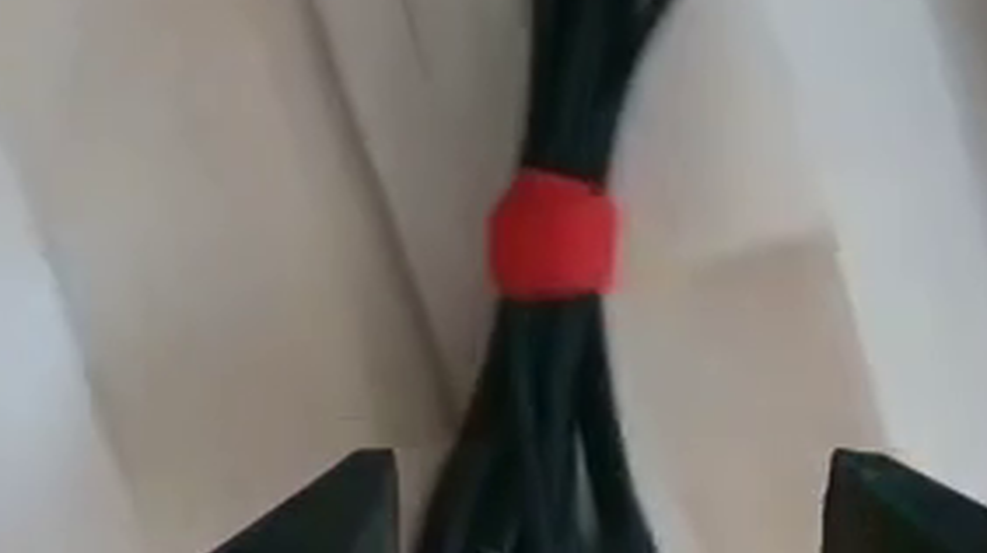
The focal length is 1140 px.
the red strap width: 2.0 cm
